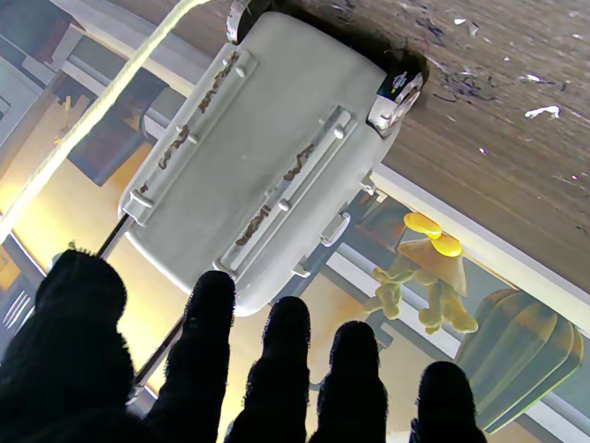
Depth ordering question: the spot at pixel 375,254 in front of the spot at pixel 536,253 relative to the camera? no
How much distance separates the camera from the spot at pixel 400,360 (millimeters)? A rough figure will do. Roughly 549 millimetres from the viewpoint.
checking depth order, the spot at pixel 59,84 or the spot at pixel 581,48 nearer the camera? The spot at pixel 581,48 is nearer.
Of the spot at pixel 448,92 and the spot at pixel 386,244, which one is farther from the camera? Probably the spot at pixel 386,244.
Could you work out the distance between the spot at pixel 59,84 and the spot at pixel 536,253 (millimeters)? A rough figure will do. 997 millimetres or so.
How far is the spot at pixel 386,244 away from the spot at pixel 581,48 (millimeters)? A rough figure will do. Best guess: 395 millimetres.
